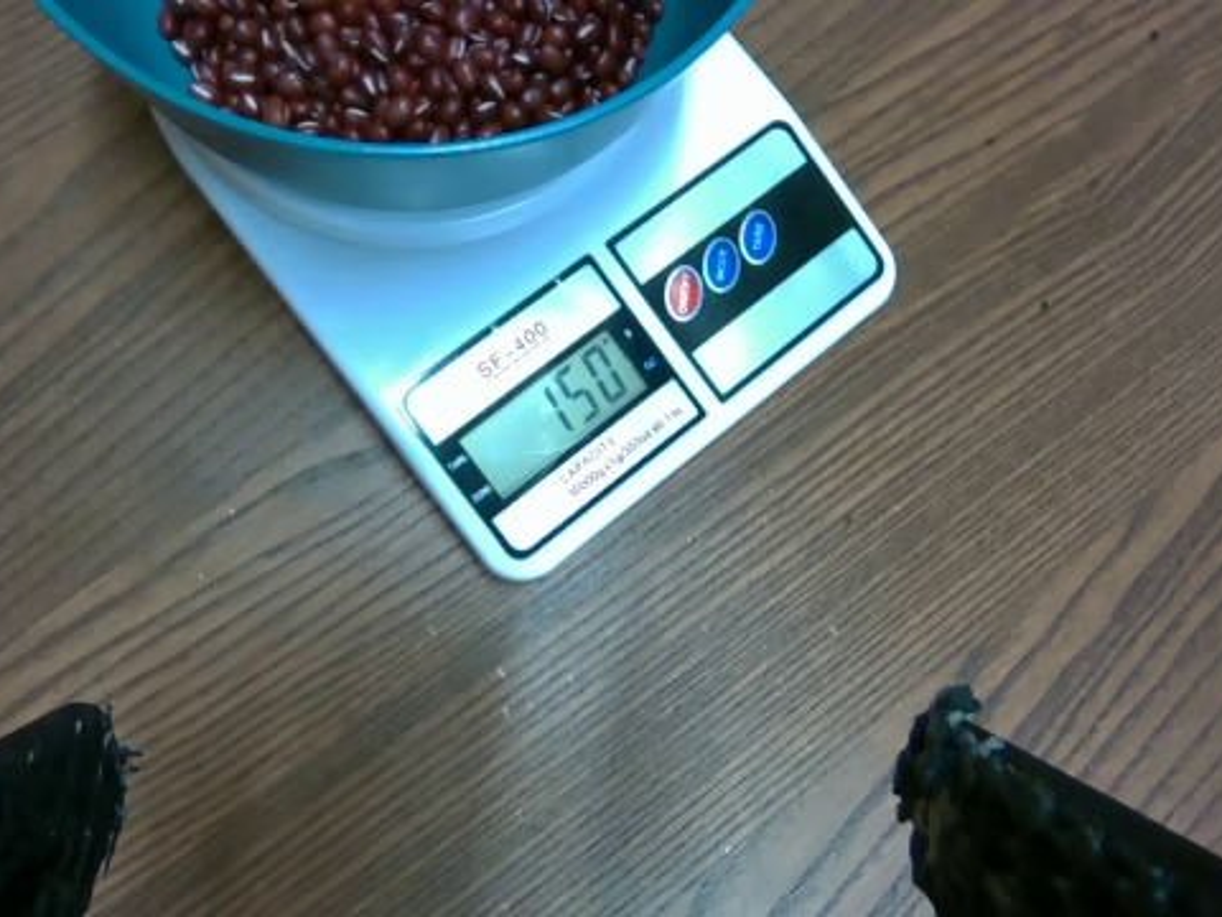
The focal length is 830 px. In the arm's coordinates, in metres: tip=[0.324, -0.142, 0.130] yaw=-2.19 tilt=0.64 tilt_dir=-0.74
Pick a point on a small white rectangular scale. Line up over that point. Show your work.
Small white rectangular scale: at (553, 345)
Going straight down, the gripper lands at: (479, 668)
Error right in the image ~ 0.018 m
Error up in the image ~ 0.087 m
Image right, in the arm's axes = (cos(yaw), sin(yaw)) = (cos(-2.19), sin(-2.19)) = (-0.580, -0.814)
Image up, in the arm's axes = (-sin(yaw), cos(yaw)) = (0.814, -0.580)
Move = error right * image right + error up * image up = 0.018 * (-0.580, -0.814) + 0.087 * (0.814, -0.580) = (0.060, -0.065) m
New position = tip + move = (0.324, -0.142) + (0.060, -0.065) = (0.384, -0.207) m
Distance to move = sqrt(0.060**2 + (-0.065)**2) = 0.088 m
Lined up to begin with (within 0.02 m)? 0.088 >= 0.02, so no
